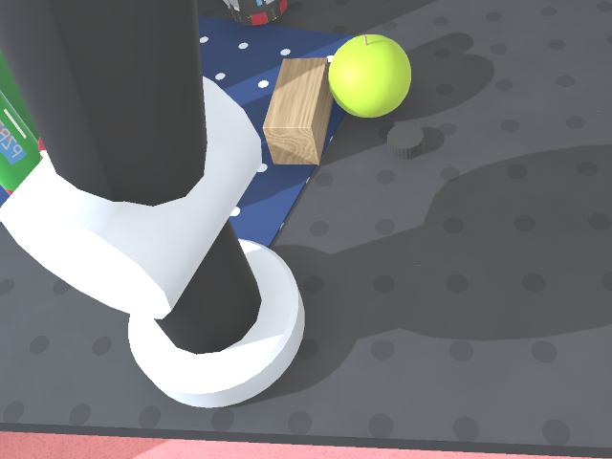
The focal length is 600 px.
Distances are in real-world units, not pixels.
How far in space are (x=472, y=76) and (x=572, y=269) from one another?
0.243m

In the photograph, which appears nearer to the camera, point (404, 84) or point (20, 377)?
point (20, 377)

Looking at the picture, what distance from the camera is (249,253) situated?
0.479 metres

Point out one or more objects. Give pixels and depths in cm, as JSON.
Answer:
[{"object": "block", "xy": [299, 112], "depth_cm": 54.8}]

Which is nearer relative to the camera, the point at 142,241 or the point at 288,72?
the point at 142,241

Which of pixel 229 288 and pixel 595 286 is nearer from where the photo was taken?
pixel 229 288

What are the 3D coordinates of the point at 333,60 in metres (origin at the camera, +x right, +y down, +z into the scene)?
(0.026, -0.160, 0.568)

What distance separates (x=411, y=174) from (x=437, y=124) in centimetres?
6.8

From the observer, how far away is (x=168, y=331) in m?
0.415

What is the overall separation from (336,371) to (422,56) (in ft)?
1.205

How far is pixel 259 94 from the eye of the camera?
2.133 ft

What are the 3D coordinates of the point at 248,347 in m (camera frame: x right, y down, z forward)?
(-0.041, 0.084, 0.429)

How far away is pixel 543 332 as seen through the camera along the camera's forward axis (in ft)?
1.439

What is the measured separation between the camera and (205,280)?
369mm

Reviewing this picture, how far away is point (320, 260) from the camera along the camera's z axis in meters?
0.510

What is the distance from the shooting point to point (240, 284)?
40.4cm

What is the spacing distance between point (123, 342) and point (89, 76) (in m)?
0.323

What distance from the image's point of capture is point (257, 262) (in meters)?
0.473
